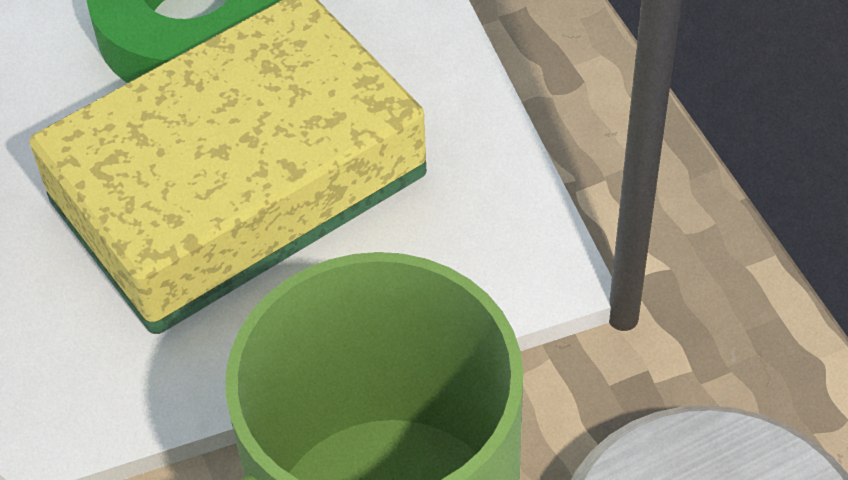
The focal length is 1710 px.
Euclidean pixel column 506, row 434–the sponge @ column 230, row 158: 151 mm
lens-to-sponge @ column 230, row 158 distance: 515 mm
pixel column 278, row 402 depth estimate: 463 mm
